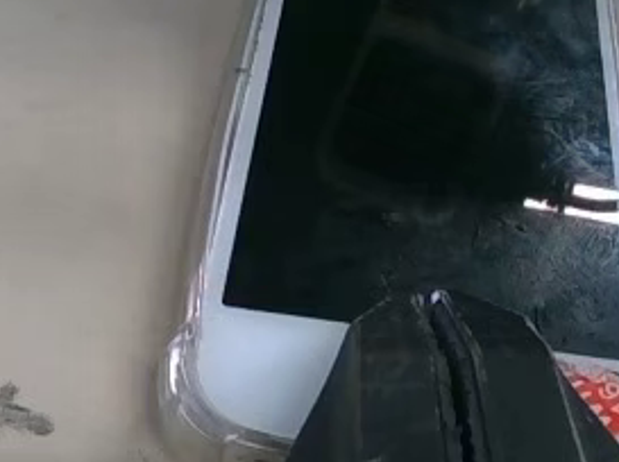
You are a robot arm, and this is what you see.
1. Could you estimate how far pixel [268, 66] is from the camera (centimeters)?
About 13 centimeters
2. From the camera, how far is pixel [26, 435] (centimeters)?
About 10 centimeters
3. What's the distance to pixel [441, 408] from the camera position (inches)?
About 3 inches
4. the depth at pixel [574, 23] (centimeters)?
About 14 centimeters
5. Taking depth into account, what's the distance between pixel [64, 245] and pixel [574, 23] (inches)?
About 3 inches
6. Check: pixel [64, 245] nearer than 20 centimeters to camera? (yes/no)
Yes
